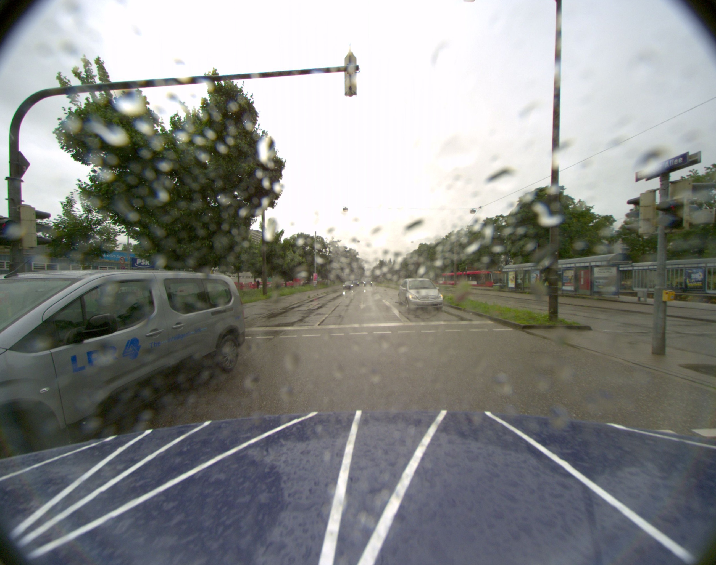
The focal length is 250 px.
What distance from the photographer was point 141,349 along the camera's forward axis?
2789 mm

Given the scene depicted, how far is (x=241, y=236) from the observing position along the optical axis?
549 inches

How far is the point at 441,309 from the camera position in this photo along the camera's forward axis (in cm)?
1200

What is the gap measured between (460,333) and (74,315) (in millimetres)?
7697

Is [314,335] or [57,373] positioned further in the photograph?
[314,335]

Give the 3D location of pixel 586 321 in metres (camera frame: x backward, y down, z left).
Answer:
(-9.85, 1.42, -8.90)

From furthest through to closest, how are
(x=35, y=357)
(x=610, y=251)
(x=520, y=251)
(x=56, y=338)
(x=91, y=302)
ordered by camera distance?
(x=610, y=251) → (x=520, y=251) → (x=91, y=302) → (x=56, y=338) → (x=35, y=357)

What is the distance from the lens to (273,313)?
13.7 m

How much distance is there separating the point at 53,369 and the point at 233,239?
40.3ft

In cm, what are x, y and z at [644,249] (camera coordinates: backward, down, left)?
(-4105, -587, -4649)

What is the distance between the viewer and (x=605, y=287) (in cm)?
1795

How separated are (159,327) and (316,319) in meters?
8.32

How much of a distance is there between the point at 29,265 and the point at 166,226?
26671 millimetres

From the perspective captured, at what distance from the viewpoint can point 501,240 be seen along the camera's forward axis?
6395 centimetres

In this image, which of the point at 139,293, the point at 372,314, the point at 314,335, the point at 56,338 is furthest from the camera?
the point at 372,314

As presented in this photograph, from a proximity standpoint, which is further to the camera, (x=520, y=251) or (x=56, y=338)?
(x=520, y=251)

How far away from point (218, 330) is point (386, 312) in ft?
30.4

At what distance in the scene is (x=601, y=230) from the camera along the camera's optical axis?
5955cm

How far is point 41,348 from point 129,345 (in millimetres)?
675

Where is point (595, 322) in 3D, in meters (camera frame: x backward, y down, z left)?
(-9.67, 1.41, -9.06)

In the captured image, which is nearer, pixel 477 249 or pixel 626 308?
pixel 626 308

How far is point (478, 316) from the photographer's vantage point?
396 inches

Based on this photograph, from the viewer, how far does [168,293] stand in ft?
11.2
